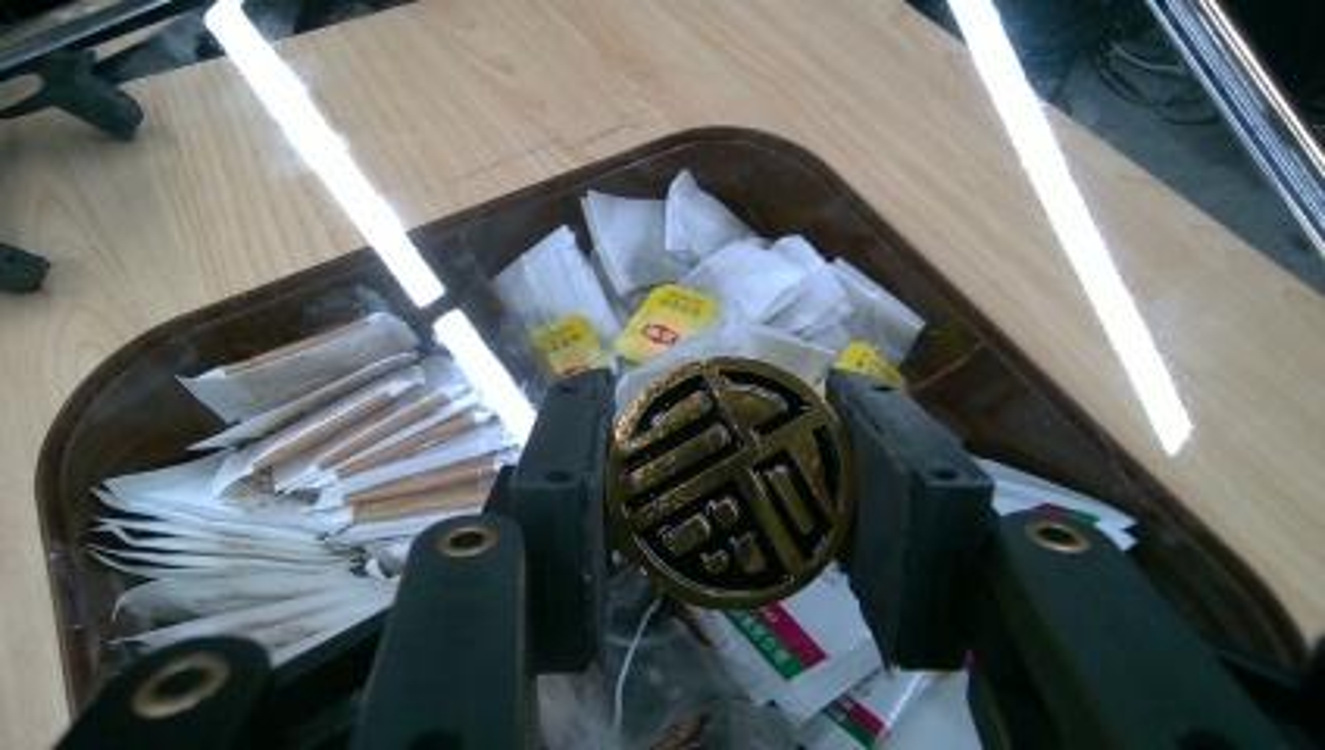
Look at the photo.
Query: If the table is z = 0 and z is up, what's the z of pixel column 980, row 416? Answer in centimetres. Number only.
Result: 3.6
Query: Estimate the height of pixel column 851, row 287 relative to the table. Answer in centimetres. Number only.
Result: 4.8
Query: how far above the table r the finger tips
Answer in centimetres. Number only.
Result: 13.1
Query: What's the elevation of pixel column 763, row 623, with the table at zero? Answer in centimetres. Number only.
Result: 3.9
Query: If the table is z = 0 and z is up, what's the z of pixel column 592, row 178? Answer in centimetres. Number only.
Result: 5.8
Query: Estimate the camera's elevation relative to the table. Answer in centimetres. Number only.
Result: 22.9
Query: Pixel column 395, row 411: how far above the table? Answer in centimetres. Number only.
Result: 3.7
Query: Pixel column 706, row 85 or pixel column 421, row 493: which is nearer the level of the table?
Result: pixel column 706, row 85
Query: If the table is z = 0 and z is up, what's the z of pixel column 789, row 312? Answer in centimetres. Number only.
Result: 4.8
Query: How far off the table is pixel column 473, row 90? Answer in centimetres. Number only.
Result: 0.0
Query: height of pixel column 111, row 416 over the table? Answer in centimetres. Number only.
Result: 5.7
